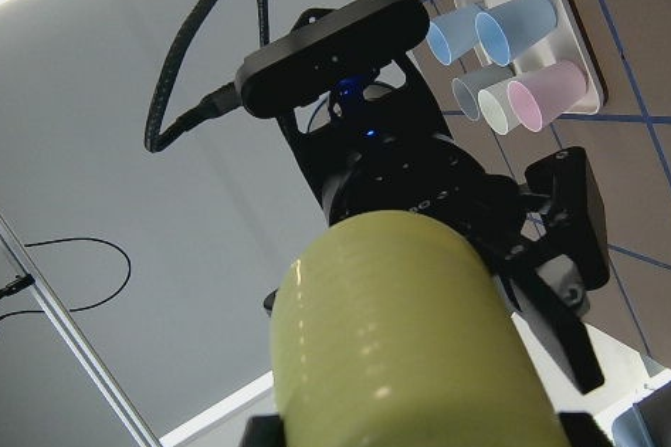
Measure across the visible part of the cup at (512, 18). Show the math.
Real size: about 6.3 cm
Endpoints: (502, 4), (531, 45)
Size in pixels = sqrt((531 - 502)^2 + (45 - 4)^2) = 50 px
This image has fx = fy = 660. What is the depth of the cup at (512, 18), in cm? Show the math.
Depth = focal length * real size / size in pixels = 660 * 6.3 / 50 = 83.2 cm
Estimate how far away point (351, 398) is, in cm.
12.4
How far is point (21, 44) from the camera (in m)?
1.727
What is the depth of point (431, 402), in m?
0.118
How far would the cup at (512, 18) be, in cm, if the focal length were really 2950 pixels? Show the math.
Depth = focal length * real size / size in pixels = 2950 * 6.3 / 50 = 371.7 cm
